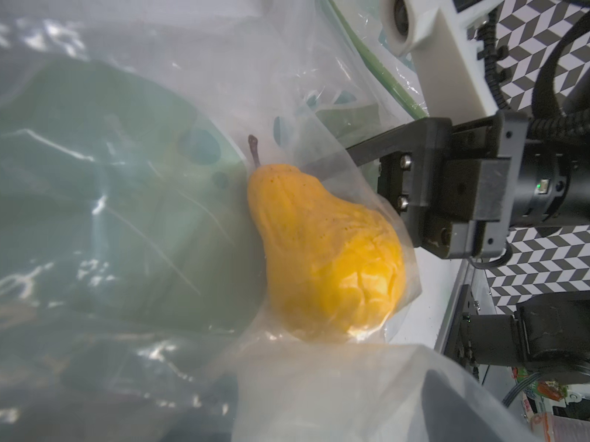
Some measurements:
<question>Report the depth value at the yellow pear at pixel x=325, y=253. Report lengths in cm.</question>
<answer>9.2</answer>
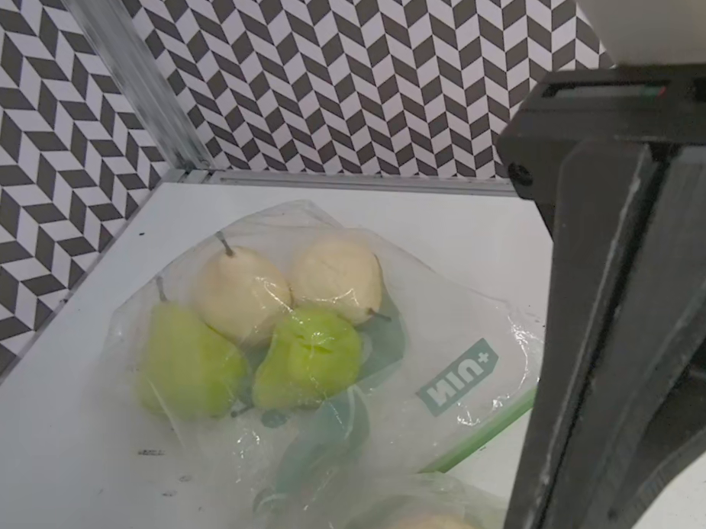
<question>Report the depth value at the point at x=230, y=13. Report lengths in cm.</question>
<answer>61.4</answer>
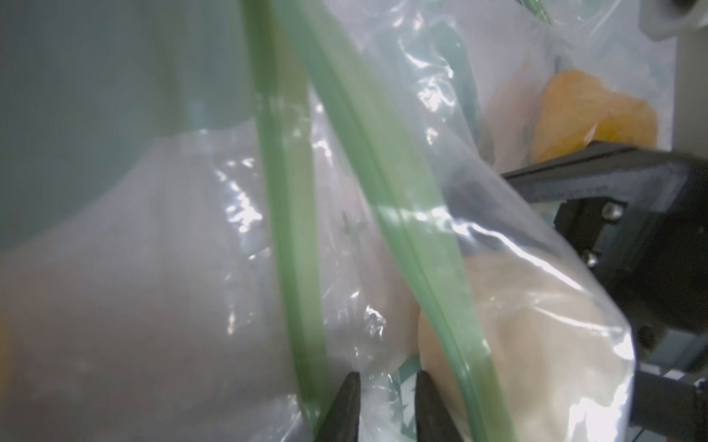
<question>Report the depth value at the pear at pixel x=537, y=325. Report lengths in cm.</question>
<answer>8.0</answer>
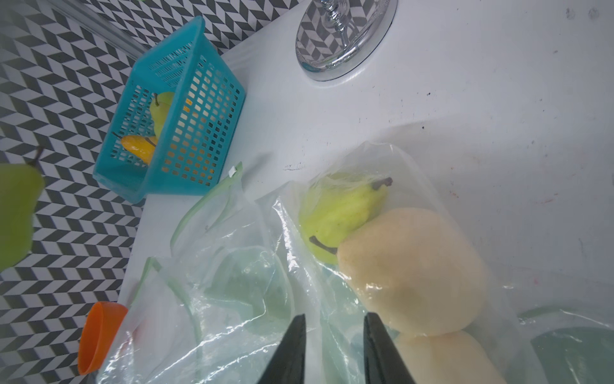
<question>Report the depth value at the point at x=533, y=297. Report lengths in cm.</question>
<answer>13.6</answer>
